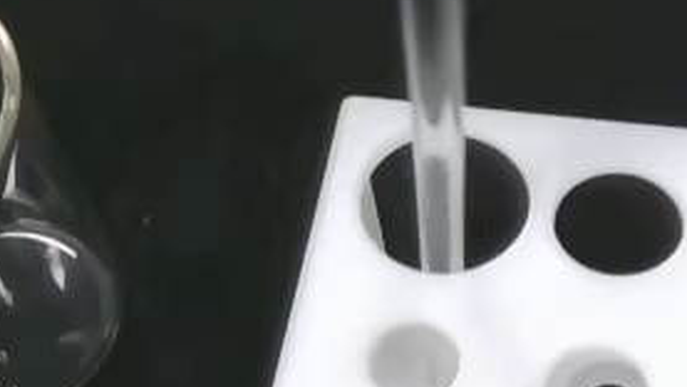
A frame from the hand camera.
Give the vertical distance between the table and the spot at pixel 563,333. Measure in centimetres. 9.0 cm
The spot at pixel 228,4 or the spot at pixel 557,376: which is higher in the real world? the spot at pixel 557,376
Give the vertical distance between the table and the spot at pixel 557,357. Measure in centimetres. 9.0 cm
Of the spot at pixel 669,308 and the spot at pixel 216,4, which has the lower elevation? the spot at pixel 216,4
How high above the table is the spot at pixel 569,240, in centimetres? 8.3 cm
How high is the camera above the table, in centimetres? 34.0 cm
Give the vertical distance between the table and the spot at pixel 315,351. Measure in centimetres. 9.1 cm
